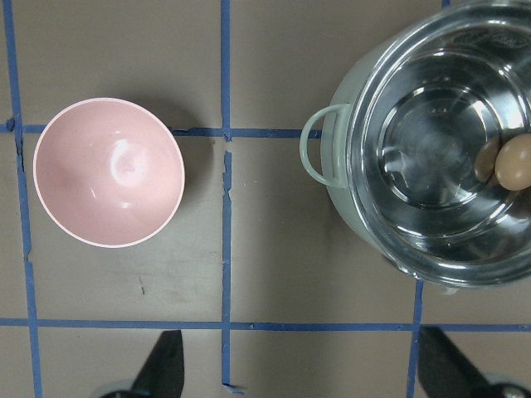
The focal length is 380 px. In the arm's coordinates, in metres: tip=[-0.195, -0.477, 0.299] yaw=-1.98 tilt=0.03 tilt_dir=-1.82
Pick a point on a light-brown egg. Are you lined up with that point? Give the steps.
Light-brown egg: pixel (513, 161)
Going straight down, the gripper lands at: (273, 221)
Offset right in the picture ≈ 0.239 m
Offset up in the picture ≈ 0.067 m
Picture right, in the arm's axes = (cos(yaw), sin(yaw)) = (cos(-1.98), sin(-1.98)) = (-0.398, -0.917)
Picture up, in the arm's axes = (-sin(yaw), cos(yaw)) = (0.917, -0.398)
Move = offset right · picture right + offset up · picture up = 0.239 · (-0.398, -0.917) + 0.067 · (0.917, -0.398) = (-0.034, -0.246) m
Target = tip + move = (-0.195, -0.477) + (-0.034, -0.246) = (-0.229, -0.723) m
Length of the move = √((-0.034)² + (-0.246)²) = 0.248 m
Lined up (within 0.02 m)? 0.248 ≥ 0.02, so no
